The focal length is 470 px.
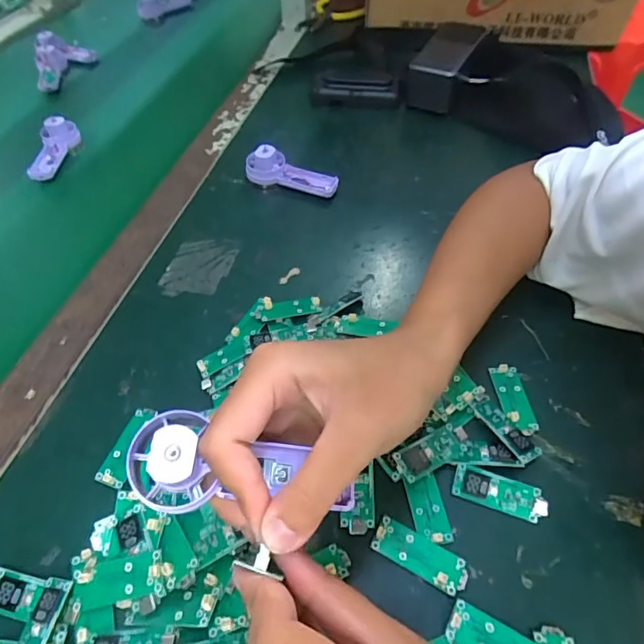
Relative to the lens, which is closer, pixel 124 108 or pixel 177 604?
pixel 177 604

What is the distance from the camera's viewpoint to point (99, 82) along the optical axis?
25.15 inches

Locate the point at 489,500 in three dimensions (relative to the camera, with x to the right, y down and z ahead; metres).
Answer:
(0.098, 0.105, 0.289)

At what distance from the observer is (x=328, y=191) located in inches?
17.46

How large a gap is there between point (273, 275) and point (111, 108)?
0.45 meters

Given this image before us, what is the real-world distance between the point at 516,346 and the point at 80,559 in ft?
1.03

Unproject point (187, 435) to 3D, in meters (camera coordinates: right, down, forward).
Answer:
(-0.053, 0.044, 0.185)

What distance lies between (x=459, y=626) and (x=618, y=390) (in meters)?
0.20

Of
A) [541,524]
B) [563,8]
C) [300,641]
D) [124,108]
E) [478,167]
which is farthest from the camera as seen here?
[124,108]

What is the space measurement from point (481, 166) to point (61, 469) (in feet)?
1.48

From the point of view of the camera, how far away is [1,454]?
0.30 metres

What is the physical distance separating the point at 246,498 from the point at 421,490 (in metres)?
0.14

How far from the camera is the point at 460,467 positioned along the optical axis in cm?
29.5

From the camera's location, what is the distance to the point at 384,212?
1.459 ft

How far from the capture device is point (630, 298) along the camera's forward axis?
0.32 m

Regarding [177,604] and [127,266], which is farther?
[127,266]

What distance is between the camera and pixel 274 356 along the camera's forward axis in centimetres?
19.9

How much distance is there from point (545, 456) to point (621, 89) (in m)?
1.43

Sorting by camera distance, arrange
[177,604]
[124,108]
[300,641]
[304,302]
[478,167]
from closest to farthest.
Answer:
[300,641]
[177,604]
[304,302]
[478,167]
[124,108]

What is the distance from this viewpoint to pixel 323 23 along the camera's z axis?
691 mm

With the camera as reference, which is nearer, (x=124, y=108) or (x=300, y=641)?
(x=300, y=641)

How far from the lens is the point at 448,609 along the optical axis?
25.7 cm

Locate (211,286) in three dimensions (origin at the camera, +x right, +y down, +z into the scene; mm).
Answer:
(-91, -30, 386)
